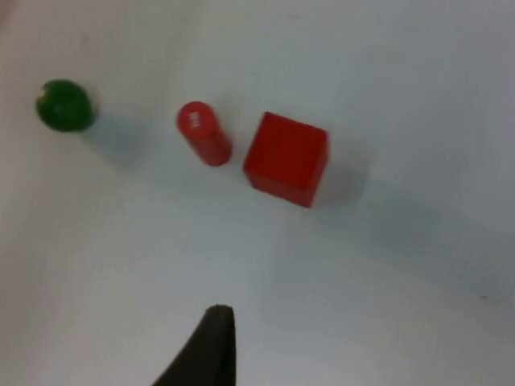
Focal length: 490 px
Check whether the width of the red cylinder is under 5 centimetres.
Yes.
Camera distance of the green ball?
37.8 centimetres.
